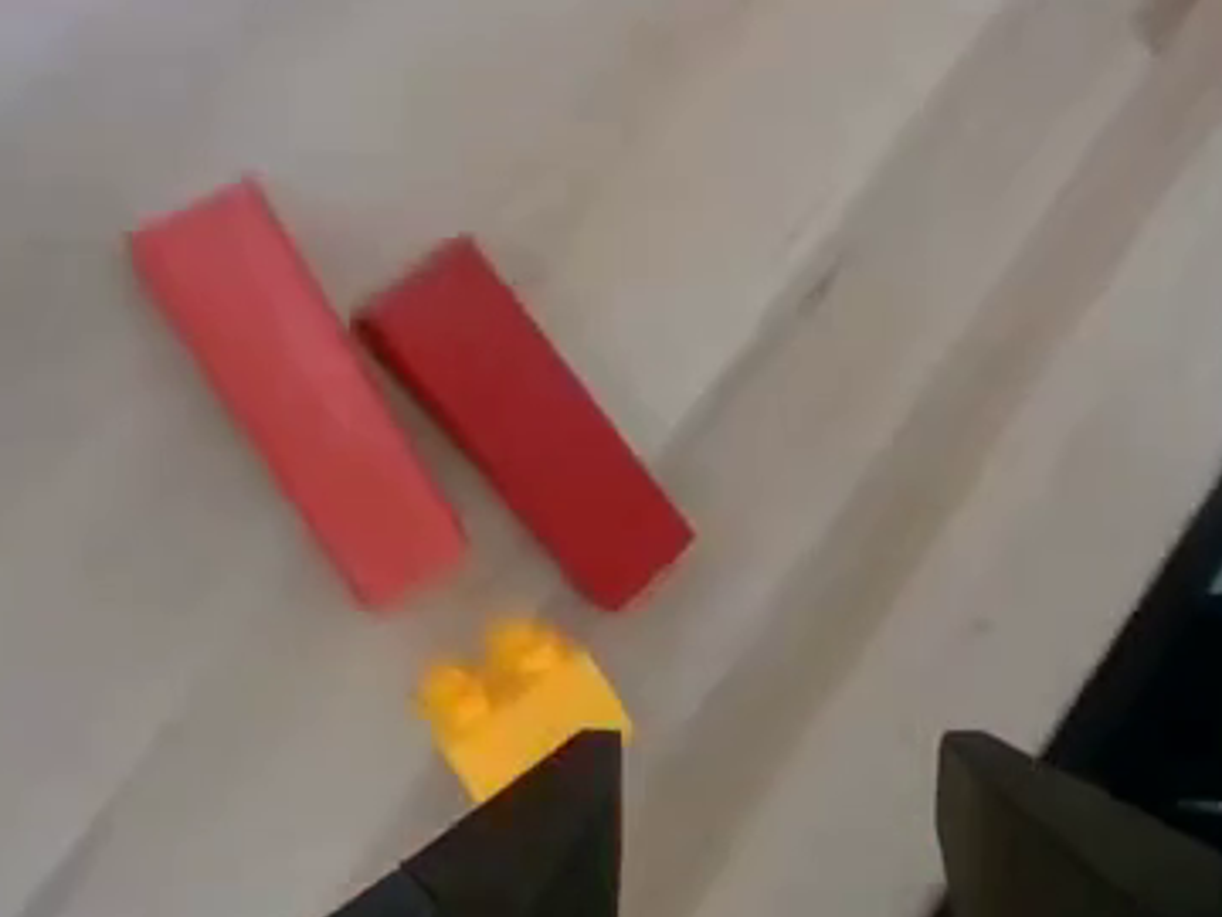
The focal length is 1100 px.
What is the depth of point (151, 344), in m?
0.193
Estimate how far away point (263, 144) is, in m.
0.195
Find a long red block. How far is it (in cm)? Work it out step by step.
Position in the image: (225, 276)
Opposite edges: (186, 211), (420, 586)
Size in the image = sqrt((420 - 186)^2 + (586 - 211)^2) = 442 px
Physical size: about 7.4 cm
Distance = focal length * physical size / size in the image = 1100 * 7.4 / 442 = 18.4 cm
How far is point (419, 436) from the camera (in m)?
0.214
